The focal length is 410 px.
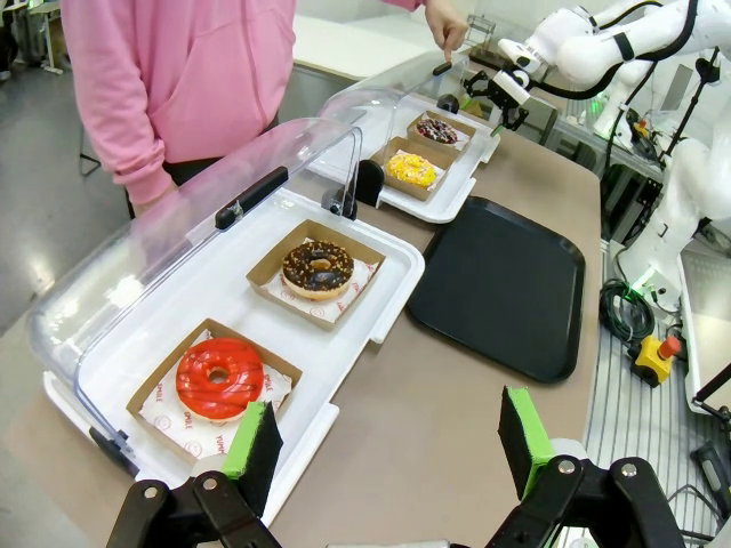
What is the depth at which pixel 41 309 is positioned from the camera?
10.34 inches

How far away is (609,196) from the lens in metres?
1.997

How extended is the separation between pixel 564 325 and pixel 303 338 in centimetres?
39.6

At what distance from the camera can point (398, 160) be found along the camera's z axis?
0.751 metres

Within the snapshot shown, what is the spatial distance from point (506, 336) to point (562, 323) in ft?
0.379

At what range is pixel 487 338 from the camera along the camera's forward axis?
1.790ft

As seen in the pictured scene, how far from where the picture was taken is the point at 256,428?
117 mm

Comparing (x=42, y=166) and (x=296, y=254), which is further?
(x=42, y=166)

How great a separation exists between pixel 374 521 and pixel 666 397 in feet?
2.316

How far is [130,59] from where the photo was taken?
457mm

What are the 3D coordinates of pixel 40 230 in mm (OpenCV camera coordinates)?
(-1630, -252, 1616)

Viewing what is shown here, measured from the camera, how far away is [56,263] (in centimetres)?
151.3

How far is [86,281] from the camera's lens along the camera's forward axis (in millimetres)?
277

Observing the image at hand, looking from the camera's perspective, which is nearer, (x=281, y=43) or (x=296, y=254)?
(x=296, y=254)

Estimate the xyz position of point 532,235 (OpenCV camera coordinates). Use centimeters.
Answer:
(31.2, -8.3, 72.6)

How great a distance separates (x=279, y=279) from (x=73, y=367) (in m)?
0.321

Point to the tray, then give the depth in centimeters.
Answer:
(501, 283), 62.4 centimeters

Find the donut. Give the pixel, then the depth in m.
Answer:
(436, 130), 0.863 m

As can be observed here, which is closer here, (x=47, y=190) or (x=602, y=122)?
(x=602, y=122)
